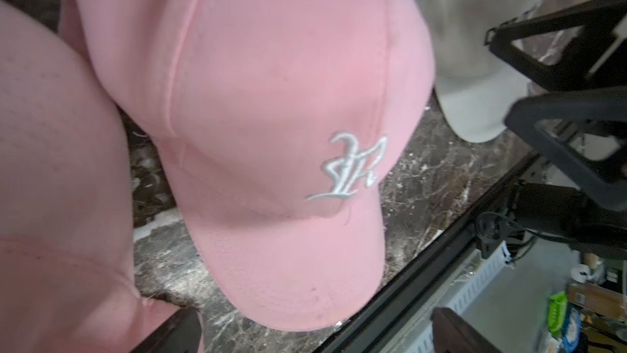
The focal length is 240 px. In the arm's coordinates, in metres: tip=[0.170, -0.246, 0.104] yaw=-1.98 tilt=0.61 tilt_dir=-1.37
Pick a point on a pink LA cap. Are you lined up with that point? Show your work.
Pink LA cap: at (270, 72)
Spot straight below the gripper: (263, 256)
Offset right in the picture ≈ -0.014 m (measured in the arm's xy plane; from this camera angle, the point appears right of the landing spot)
Offset up in the picture ≈ 0.087 m
Picture right, in the arm's axes = (cos(yaw), sin(yaw)) = (cos(-1.98), sin(-1.98)) = (-0.398, -0.917)
Picture up, in the arm's axes = (-sin(yaw), cos(yaw)) = (0.917, -0.398)
Move = offset right * picture right + offset up * picture up = -0.014 * (-0.398, -0.917) + 0.087 * (0.917, -0.398) = (0.085, -0.022) m
New position = tip + move = (0.170, -0.246) + (0.085, -0.022) = (0.255, -0.268) m
Length of the move = sqrt(0.085^2 + (-0.022)^2) = 0.088 m
Lined up (within 0.02 m)? 0.088 >= 0.02, so no
